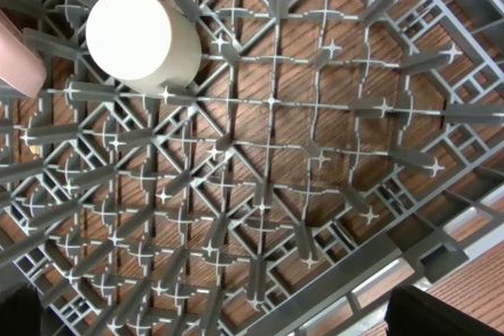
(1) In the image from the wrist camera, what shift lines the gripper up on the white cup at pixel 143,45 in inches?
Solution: Left 1.8 in / up 1.7 in
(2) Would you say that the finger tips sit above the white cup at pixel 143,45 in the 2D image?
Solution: No
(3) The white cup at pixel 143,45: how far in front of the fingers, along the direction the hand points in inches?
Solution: 7.0 in
